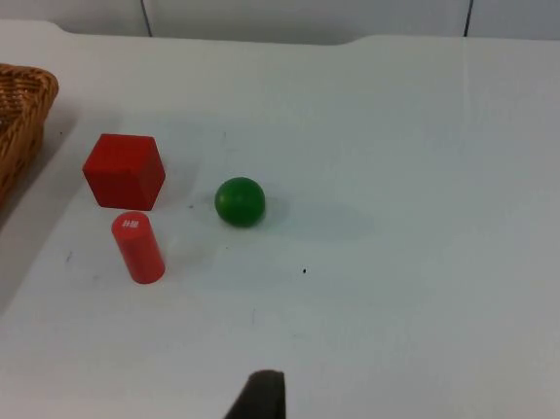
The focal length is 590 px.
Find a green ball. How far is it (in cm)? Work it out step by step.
Pixel: (239, 198)
Edge pixels: (214, 202), (264, 202)
Size in pixels = 264 - 214 = 50 px
Real size ≈ 4.2 cm
Distance from the camera = focal length * real size / size in pixels = 590 * 4.2 / 50 = 49.6 cm
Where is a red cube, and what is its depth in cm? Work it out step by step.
Pixel: (124, 170)
Edge pixels: (83, 169), (163, 174)
Size in pixels = sqrt((163 - 83)^2 + (174 - 169)^2) = 80 px
Real size ≈ 7.2 cm
Distance from the camera = focal length * real size / size in pixels = 590 * 7.2 / 80 = 53.1 cm
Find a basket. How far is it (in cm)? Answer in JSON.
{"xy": [29, 89], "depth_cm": 57.5}
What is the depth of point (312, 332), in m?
0.453
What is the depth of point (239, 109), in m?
0.638
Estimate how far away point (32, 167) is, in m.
0.585
